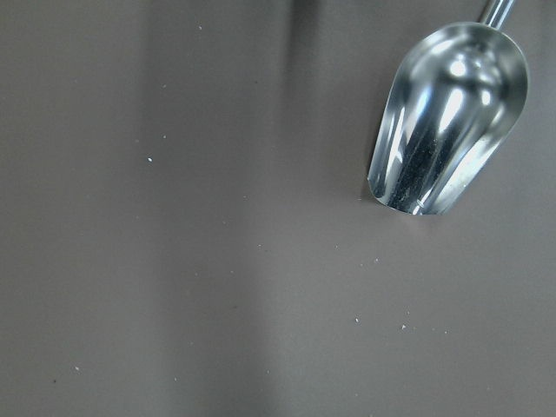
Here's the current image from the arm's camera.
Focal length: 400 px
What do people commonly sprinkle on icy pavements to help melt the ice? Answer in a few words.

Salt

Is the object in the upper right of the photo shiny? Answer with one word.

Yes

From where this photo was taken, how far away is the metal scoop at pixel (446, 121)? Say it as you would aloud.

thirty-two centimetres

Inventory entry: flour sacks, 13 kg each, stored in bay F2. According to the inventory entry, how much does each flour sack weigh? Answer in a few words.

13 kg each

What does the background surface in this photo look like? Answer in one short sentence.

It is a plain, dull grey-brown surface with a few small pale specks on it.

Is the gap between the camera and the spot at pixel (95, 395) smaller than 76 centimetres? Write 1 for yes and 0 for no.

1

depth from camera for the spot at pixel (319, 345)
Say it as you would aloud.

thirty-five centimetres

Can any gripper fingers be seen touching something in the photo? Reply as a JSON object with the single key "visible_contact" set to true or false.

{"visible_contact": false}

